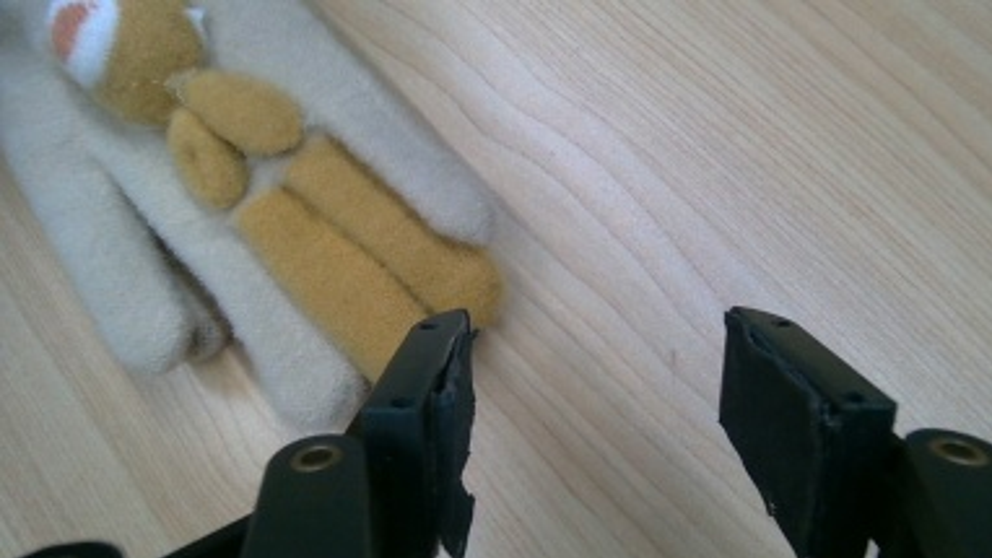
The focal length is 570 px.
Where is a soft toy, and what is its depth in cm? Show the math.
Position in the image: (354, 253)
Edge pixels: (98, 320), (357, 61)
Apparent size = sqrt((357 - 98)**2 + (320 - 61)**2) = 366 px
Real size ~ 10.4 cm
Depth = focal length * real size / apparent size = 570 * 10.4 / 366 = 16.2 cm
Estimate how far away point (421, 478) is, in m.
0.07
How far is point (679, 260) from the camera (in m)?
0.18
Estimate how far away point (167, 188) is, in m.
0.16
